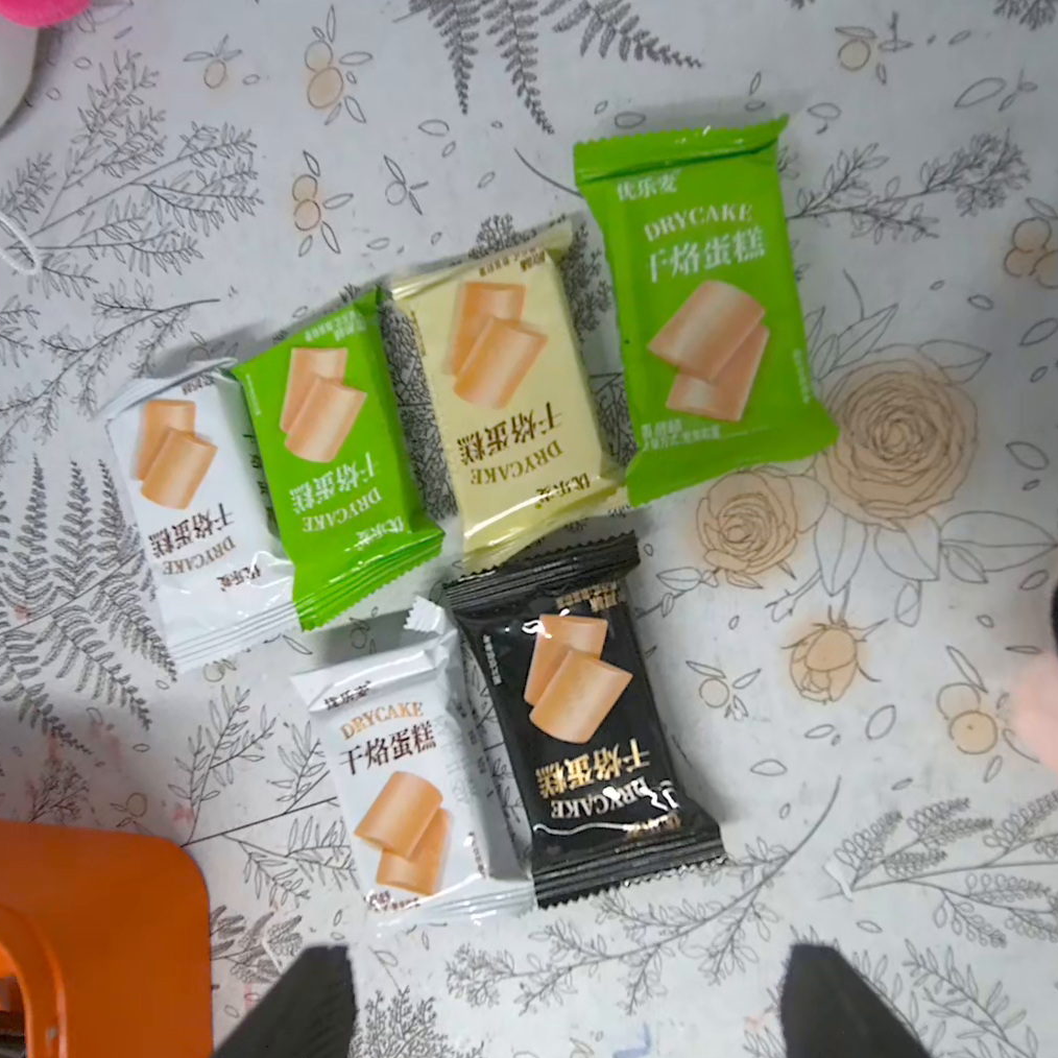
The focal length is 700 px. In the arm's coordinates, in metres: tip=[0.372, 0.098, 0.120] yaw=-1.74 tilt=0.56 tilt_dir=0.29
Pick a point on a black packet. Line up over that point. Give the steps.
Black packet: pixel (615, 825)
Going straight down, the gripper lands at: (664, 807)
Offset right in the image: about -0.013 m
Offset up in the image: about -0.005 m
Image right, in the arm's axes = (cos(yaw), sin(yaw)) = (cos(-1.74), sin(-1.74)) = (-0.168, -0.986)
Image up, in the arm's axes = (-sin(yaw), cos(yaw)) = (0.986, -0.168)
Move = offset right * image right + offset up * image up = -0.013 * (-0.168, -0.986) + (-0.005) * (0.986, -0.168) = (-0.003, 0.014) m
Goal = tip + move = (0.372, 0.098) + (-0.003, 0.014) = (0.369, 0.112) m
Length of the move = sqrt((-0.003)^2 + 0.014^2) = 0.014 m
Lined up already (within 0.02 m)? 0.014 < 0.02, so yes
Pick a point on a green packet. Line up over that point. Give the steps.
Green packet: pixel (684, 199)
Going straight down, the gripper lands at: (664, 807)
Offset right in the image: about 0.006 m
Offset up in the image: about 0.142 m
Image right, in the arm's axes = (cos(yaw), sin(yaw)) = (cos(-1.74), sin(-1.74)) = (-0.168, -0.986)
Image up, in the arm's axes = (-sin(yaw), cos(yaw)) = (0.986, -0.168)
Move = offset right * image right + offset up * image up = 0.006 * (-0.168, -0.986) + 0.142 * (0.986, -0.168) = (0.139, -0.030) m
Goal = tip + move = (0.372, 0.098) + (0.139, -0.030) = (0.511, 0.068) m
Length of the move = sqrt(0.139^2 + (-0.030)^2) = 0.142 m
Lined up already (within 0.02 m)? 0.142 >= 0.02, so no
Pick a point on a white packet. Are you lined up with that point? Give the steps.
White packet: pixel (427, 830)
Going straight down, the gripper lands at: (664, 807)
Offset right in the image: about -0.067 m
Offset up in the image: about -0.010 m
Image right, in the arm's axes = (cos(yaw), sin(yaw)) = (cos(-1.74), sin(-1.74)) = (-0.168, -0.986)
Image up, in the arm's axes = (-sin(yaw), cos(yaw)) = (0.986, -0.168)
Move = offset right * image right + offset up * image up = -0.067 * (-0.168, -0.986) + (-0.010) * (0.986, -0.168) = (0.001, 0.068) m
Goal = tip + move = (0.372, 0.098) + (0.001, 0.068) = (0.373, 0.166) m
Length of the move = sqrt(0.001^2 + 0.068^2) = 0.068 m
Lined up (within 0.02 m)? 0.068 >= 0.02, so no
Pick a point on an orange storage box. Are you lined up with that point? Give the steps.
Orange storage box: pixel (58, 908)
Going straight down, the gripper lands at: (664, 807)
Offset right in the image: about -0.167 m
Offset up in the image: about -0.032 m
Image right, in the arm's axes = (cos(yaw), sin(yaw)) = (cos(-1.74), sin(-1.74)) = (-0.168, -0.986)
Image up, in the arm's axes = (-sin(yaw), cos(yaw)) = (0.986, -0.168)
Move = offset right * image right + offset up * image up = -0.167 * (-0.168, -0.986) + (-0.032) * (0.986, -0.168) = (-0.003, 0.170) m
Goal = tip + move = (0.372, 0.098) + (-0.003, 0.170) = (0.369, 0.268) m
Length of the move = sqrt((-0.003)^2 + 0.170^2) = 0.170 m
Lined up (within 0.02 m)? 0.170 >= 0.02, so no
